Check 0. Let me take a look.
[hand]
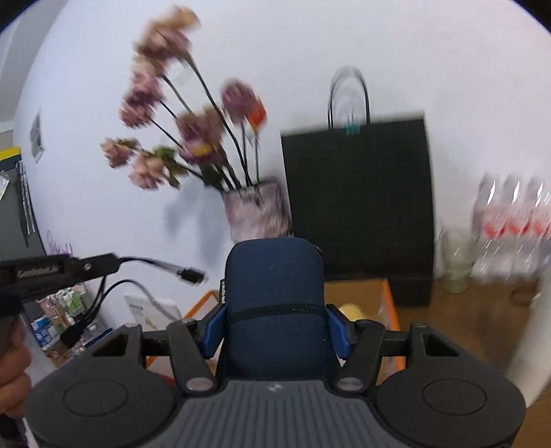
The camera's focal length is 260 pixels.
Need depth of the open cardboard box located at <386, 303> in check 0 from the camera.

Depth: 33.5 cm.

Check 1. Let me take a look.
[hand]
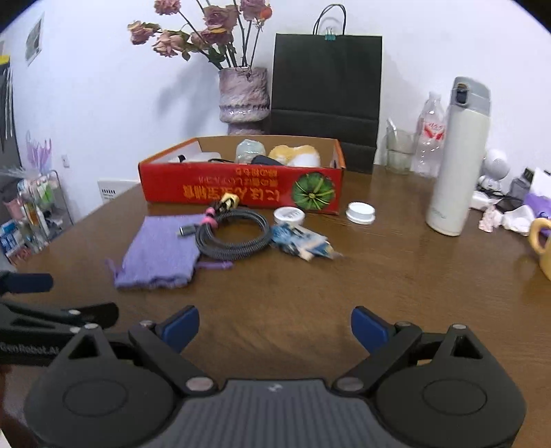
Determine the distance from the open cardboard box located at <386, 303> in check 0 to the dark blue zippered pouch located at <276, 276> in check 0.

Just about 27.3 cm.

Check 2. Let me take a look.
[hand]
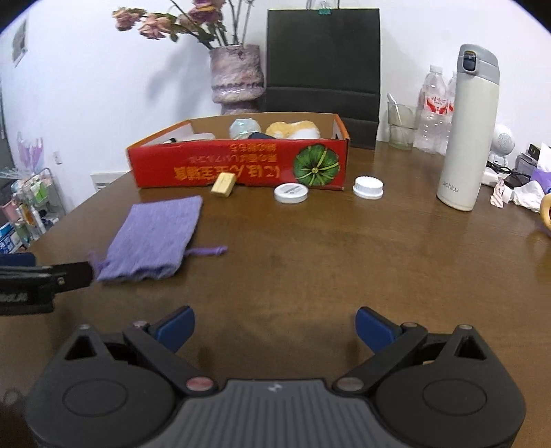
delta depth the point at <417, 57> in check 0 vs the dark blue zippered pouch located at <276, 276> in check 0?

Roughly 20.4 cm farther from the camera.

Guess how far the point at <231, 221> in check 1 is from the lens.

Close to 34.0 cm.

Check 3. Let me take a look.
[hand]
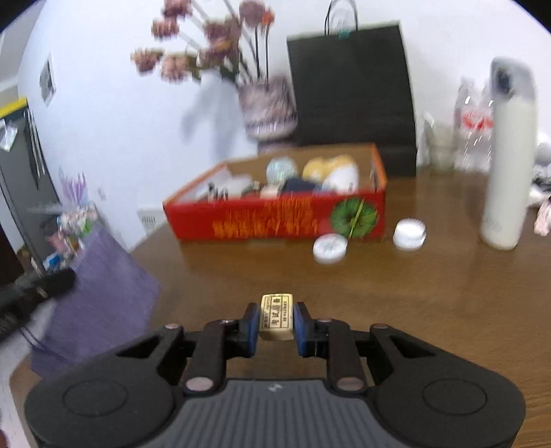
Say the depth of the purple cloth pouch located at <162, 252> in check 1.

27.1 cm or so.

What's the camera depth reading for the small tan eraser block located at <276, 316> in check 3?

13.3 cm or so.

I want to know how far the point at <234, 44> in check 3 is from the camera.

About 38.4 cm from the camera.

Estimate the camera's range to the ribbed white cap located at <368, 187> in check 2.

I'd say 30.1 cm.

